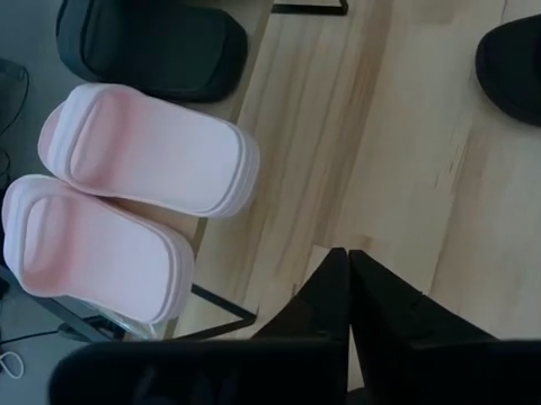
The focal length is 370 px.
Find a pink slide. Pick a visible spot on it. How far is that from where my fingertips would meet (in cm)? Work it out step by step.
Where the fingertips would meet: at (348, 269), depth ≈ 11.0 cm
Pink slide: at (130, 146), depth ≈ 30.8 cm
Forward = object depth - fingertip depth = 30.8 - 11.0 = 19.8 cm
Right of the fingertips ≈ -16.7 cm
Down from the fingertips ≈ -6.9 cm
Straight-line distance = √(forward² + right² + down²) = √(19.8² + (-16.7)² + (-6.9)²) = 26.8 cm
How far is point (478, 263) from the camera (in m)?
0.35
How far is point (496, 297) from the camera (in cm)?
34.1
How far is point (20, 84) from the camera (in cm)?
204.2
